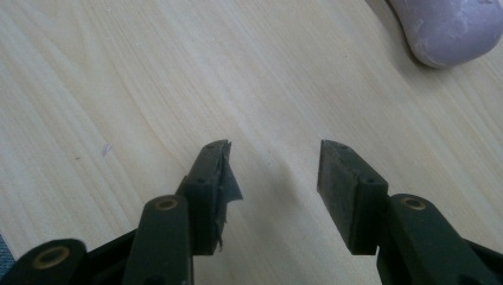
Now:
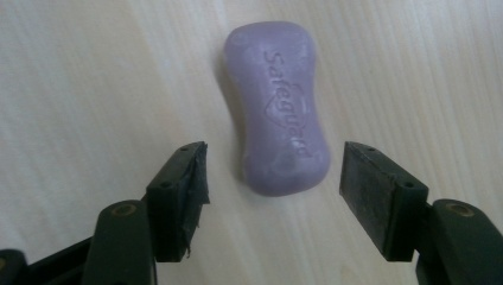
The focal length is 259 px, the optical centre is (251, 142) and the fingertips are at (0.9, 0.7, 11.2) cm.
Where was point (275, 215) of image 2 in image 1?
[449, 101]
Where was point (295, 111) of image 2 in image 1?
out of view
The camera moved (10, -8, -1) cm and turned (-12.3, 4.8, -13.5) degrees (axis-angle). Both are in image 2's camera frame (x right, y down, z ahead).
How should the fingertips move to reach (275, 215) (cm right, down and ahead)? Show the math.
In image 1: (449, 101)
Lens distortion: small
Without the rotation = (449, 101) rotated by (12.3, -4.8, 13.5) degrees = (434, 91)
Disparity in x = 434 − 275 = 159 px
Pixels from centre = 434 − 251 = 183 px
Depth = (focal length × move right − pixels from centre × move ahead) / disparity = (259 × 10 − 183 × (-1)) / 159 = (2590 − (-183)) / 159 = 2773 / 159 = 17.4 cm
Right of the camera = (x − centre x) × depth / focal length = (275 − 251) × 17.4 / 259 = 1.6 cm
Down from the camera = (y − centre y) × depth / focal length = (215 − 142) × 17.4 / 259 = 4.9 cm
From the fingertips = (right, down, depth) − fingertips = (1.6, 4.9, 17.4) − (0.9, 0.7, 11.2) = (0.7, 4.2, 6.2) cm
Between the fingers? no
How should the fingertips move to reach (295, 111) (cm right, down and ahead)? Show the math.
In image 1: out of view, so can't triangulate
Depth by eye ≈ 13.7 cm
Right of the camera = (x − centre x) × depth / focal length = (295 − 251) × 13.7 / 259 = 2.3 cm
Down from the camera = (y − centre y) × depth / focal length = (111 − 142) × 13.7 / 259 = -1.6 cm
From the fingertips = (right, down, depth) − fingertips = (2.3, -1.6, 13.7) − (0.9, 0.7, 11.2) = (1.4, -2.3, 2.5) cm
Between the fingers? no
